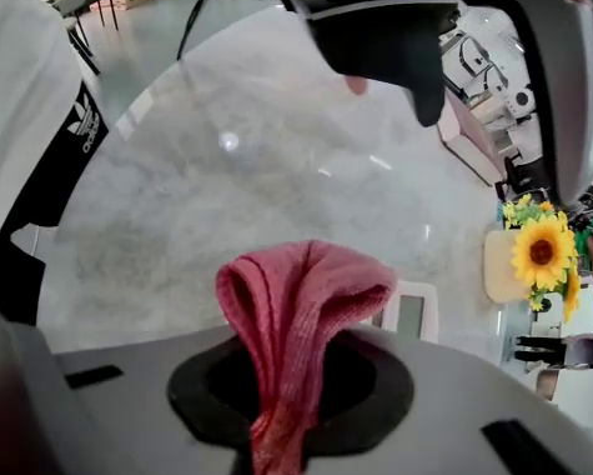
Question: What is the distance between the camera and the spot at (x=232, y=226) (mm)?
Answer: 133 mm

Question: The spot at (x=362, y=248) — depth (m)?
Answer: 0.167 m

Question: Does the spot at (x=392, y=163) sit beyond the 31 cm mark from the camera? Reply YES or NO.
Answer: NO

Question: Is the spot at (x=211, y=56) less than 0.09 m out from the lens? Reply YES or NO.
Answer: NO

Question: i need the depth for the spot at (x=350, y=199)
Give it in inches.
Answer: 6.8 in

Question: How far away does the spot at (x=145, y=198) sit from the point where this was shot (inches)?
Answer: 4.5 in

